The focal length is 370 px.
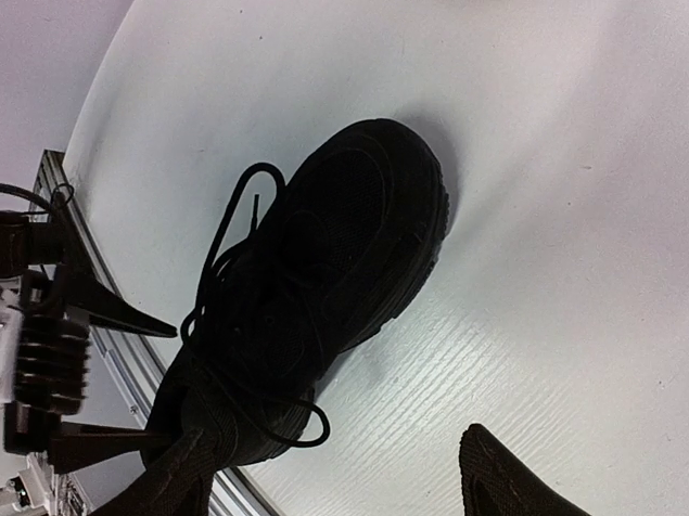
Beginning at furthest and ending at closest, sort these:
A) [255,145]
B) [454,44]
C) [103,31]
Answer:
1. [103,31]
2. [255,145]
3. [454,44]

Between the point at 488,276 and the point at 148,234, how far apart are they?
0.337 metres

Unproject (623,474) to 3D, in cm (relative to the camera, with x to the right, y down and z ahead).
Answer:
(17.8, 13.7, 16.4)

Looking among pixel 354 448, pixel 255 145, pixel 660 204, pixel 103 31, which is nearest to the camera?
pixel 660 204

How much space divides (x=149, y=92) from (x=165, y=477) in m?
0.435

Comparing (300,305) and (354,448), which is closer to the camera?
(300,305)

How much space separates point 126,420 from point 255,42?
46.3cm

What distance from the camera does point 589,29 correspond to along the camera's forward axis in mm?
169

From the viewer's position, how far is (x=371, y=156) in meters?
0.177

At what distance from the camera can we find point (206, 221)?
1.046 ft

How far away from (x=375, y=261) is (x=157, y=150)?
0.303 meters

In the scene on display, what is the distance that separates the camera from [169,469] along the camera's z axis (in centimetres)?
7.0

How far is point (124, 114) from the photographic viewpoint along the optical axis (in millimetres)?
400

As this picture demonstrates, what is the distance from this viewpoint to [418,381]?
0.231m

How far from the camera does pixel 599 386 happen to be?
176 millimetres

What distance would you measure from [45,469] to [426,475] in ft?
3.226

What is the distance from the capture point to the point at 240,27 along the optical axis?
30.1cm

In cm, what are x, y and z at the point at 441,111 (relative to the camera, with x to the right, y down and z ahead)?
(6.1, -9.3, 21.9)

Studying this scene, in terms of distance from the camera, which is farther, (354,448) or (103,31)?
(103,31)

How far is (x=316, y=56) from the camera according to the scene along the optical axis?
0.857 feet

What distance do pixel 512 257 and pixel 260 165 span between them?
0.651 feet

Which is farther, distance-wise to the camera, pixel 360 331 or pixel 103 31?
pixel 103 31

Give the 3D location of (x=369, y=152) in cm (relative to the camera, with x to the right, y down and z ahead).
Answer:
(1.2, -5.2, 17.8)
